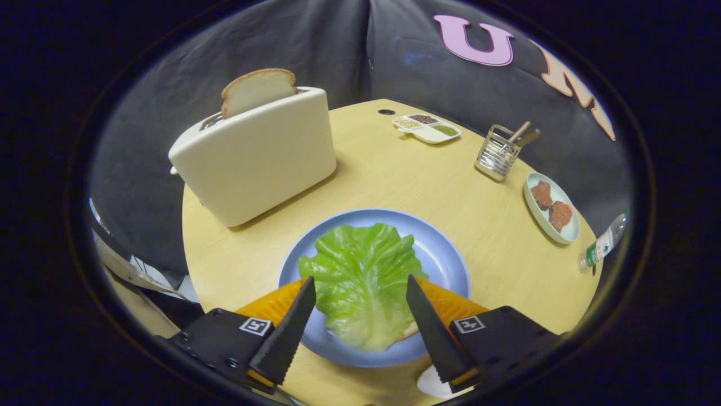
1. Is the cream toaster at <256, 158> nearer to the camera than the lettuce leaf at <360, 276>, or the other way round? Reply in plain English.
In the comparison between the lettuce leaf at <360, 276> and the cream toaster at <256, 158>, the closer to the camera is the lettuce leaf.
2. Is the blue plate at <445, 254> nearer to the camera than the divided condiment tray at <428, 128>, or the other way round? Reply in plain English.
In the comparison between the divided condiment tray at <428, 128> and the blue plate at <445, 254>, the closer to the camera is the blue plate.
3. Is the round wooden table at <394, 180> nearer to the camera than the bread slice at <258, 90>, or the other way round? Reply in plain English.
In the comparison between the bread slice at <258, 90> and the round wooden table at <394, 180>, the closer to the camera is the bread slice.
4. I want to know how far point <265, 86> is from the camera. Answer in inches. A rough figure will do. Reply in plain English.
Measured from the camera, point <265, 86> is 5in away.
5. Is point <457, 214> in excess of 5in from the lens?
yes
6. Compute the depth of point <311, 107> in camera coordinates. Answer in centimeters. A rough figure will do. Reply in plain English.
Measured from the camera, point <311, 107> is 17cm away.
